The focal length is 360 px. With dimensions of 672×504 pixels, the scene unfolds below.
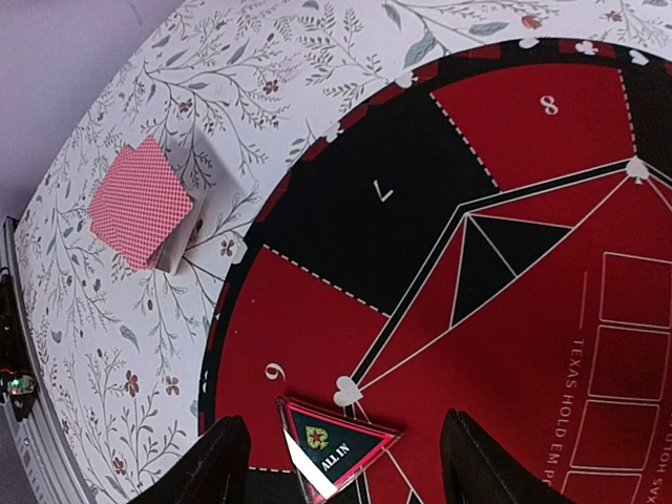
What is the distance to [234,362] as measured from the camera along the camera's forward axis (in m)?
0.201

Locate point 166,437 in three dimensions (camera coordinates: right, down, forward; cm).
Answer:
(-12.0, 13.1, 20.7)

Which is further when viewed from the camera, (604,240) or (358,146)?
(358,146)

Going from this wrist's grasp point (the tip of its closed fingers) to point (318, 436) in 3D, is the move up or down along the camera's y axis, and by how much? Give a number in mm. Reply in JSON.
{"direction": "down", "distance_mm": 45}

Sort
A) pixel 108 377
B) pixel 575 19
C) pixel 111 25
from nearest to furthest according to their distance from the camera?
pixel 575 19 → pixel 108 377 → pixel 111 25

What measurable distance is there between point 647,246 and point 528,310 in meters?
0.078

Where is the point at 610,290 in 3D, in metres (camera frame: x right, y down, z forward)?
(0.136, 0.020, 0.143)

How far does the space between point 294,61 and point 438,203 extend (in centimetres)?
16.4

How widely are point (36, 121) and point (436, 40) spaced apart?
0.485 metres

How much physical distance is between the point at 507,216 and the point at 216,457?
16.6 centimetres

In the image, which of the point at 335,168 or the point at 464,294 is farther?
the point at 335,168

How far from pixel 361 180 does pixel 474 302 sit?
0.093 m

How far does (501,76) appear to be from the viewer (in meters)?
0.190

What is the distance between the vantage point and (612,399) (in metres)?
0.129

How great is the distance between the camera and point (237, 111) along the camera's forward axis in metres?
0.257

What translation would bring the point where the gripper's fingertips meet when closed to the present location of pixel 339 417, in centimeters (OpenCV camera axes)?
(0.0, 3.4, 7.8)

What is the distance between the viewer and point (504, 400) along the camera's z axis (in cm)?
14.9

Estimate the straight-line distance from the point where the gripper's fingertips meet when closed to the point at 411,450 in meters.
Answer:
0.087

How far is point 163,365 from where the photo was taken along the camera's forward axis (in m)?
0.221

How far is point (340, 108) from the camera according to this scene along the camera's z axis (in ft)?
0.737

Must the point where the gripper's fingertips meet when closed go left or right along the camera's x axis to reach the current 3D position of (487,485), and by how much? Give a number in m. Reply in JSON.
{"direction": "right", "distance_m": 0.030}

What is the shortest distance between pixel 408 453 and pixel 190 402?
14.1 cm

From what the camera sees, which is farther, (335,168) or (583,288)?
(335,168)

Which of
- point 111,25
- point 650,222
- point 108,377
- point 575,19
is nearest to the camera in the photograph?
point 650,222

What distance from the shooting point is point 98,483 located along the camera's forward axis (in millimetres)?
219

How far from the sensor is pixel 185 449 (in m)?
0.200

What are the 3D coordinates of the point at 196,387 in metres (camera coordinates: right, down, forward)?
(-0.091, 0.090, 0.209)
